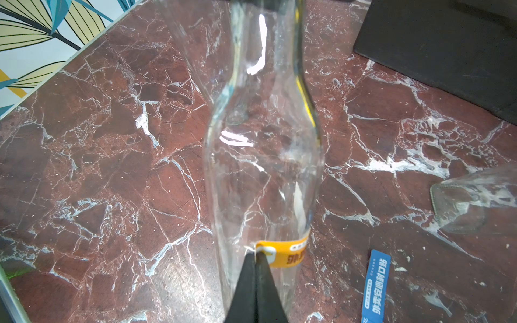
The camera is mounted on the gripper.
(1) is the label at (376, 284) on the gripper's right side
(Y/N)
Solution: Y
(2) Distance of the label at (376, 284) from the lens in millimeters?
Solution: ~196 millimeters
